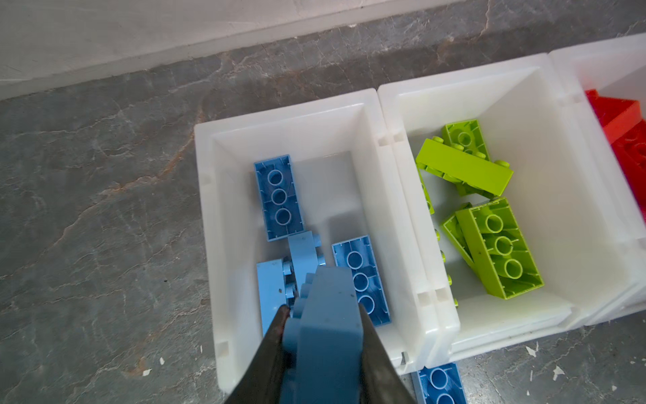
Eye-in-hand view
[request] From this vantage point, how far off is the blue brick seen at 328,349? Report lengths in cm. Leave out the unit.
[reply] 6.7
[request] Has the surface at 115,109 got more than 40 cm of space between it and the camera? True or false?
[reply] False.
[request] Based on this photo, what's the distance between the blue brick seen at 328,349 and the surface at 278,32? Report lengths in cm. Leave out the unit.
[reply] 28.6
[request] How far away from the viewer does the surface at 68,216 sit? Report lengths in cm. Leave out the unit.
[reply] 21.2
[request] Is the surface at 380,196 more remote from the camera than the surface at 464,185? True or false?
[reply] False.
[request] Is it more than 50 cm from the camera to the surface at 278,32? True or false?
[reply] False.
[request] I want to know how far the surface at 276,39 is from the camera. Report lengths in cm. Leave out the unit.
[reply] 24.9
[request] Quick one: depth of the surface at 109,335? Report lengths in cm. Leave out the unit.
[reply] 19.4
